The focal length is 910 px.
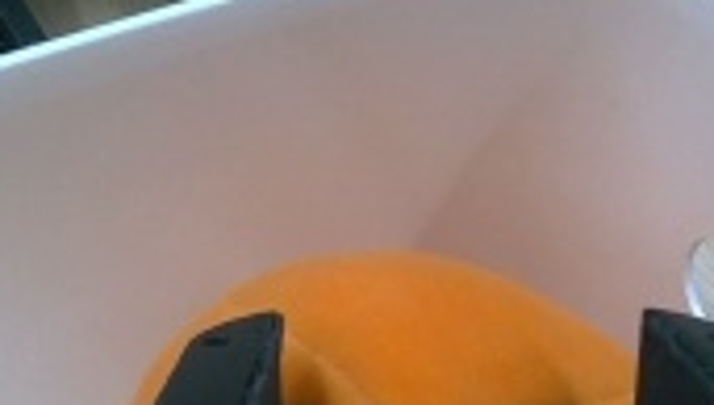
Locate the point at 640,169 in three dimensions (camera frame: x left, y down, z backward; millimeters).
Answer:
(-53, -6, -170)

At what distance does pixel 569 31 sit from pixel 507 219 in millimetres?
49

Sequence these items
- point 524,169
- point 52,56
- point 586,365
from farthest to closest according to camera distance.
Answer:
1. point 524,169
2. point 52,56
3. point 586,365

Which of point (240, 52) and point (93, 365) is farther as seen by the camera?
point (93, 365)

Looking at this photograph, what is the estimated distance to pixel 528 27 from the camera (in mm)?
164

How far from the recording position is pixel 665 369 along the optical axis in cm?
8.8

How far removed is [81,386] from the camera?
0.641 feet

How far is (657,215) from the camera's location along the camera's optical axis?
0.563 feet

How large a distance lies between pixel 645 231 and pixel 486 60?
4.5 cm

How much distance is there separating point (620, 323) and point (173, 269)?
0.093 m

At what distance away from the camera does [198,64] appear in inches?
5.78

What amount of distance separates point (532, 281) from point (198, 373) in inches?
5.10

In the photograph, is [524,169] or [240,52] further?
[524,169]

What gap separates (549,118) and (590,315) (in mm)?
46

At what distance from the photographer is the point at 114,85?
0.143m

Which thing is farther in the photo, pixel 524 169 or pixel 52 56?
pixel 524 169

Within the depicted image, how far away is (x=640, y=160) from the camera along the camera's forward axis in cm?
16.9

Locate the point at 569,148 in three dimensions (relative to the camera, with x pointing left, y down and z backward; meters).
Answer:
(-0.042, -0.010, -0.180)

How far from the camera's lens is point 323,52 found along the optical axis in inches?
6.11

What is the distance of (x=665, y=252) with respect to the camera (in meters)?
0.173

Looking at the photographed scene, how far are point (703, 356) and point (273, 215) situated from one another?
0.354 ft

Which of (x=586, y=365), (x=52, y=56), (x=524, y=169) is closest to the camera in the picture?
(x=586, y=365)

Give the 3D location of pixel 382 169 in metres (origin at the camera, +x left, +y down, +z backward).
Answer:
(-0.005, -0.006, -0.183)
